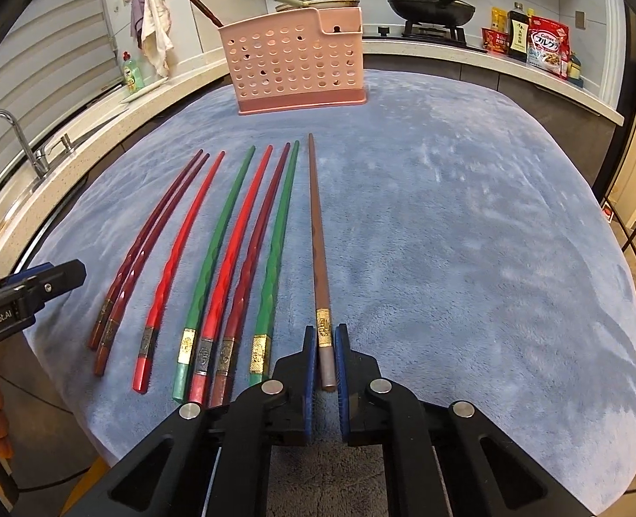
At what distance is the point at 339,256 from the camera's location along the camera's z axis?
15.5 centimetres

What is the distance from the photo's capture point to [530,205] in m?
0.164

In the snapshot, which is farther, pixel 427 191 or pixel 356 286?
pixel 427 191

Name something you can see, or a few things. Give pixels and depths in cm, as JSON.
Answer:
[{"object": "brown chopstick", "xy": [315, 229], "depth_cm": 17.0}, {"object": "blue cloth", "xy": [455, 237], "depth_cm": 15.3}, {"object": "pink perforated holder", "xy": [292, 65], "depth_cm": 27.8}]

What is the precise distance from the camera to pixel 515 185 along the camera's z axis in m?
0.182

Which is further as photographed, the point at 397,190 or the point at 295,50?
the point at 295,50

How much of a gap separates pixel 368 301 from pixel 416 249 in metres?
0.046

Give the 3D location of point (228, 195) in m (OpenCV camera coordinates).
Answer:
(-0.073, -0.052, 0.208)

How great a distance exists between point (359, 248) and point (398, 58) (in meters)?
0.722

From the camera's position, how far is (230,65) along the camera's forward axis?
0.283 metres

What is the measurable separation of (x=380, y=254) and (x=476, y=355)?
0.077 meters

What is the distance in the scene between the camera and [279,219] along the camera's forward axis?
0.583ft

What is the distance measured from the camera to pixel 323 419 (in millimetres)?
100

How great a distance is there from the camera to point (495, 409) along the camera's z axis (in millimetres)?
88

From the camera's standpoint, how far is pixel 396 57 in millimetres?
571

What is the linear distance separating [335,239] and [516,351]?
0.123 m

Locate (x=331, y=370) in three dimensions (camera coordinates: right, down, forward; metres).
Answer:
(0.006, 0.049, 0.110)

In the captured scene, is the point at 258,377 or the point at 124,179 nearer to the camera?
the point at 258,377
